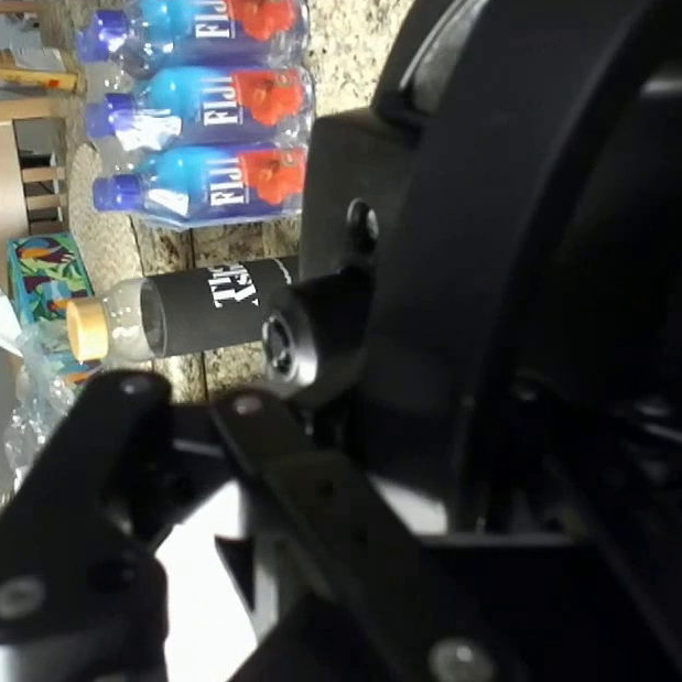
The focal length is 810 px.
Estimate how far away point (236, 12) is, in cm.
65.3
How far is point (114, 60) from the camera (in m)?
0.646
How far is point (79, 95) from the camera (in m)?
0.994
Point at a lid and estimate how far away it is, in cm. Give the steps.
Position in the image: (88, 331)
Opposite edges: (83, 297), (92, 360)
Size in pixels = √((92 - 83)² + (360 - 297)²) = 64 px
Real size ≈ 5.0 cm
Depth = focal length × real size / size in pixels = 810 × 5.0 / 64 = 63.3 cm
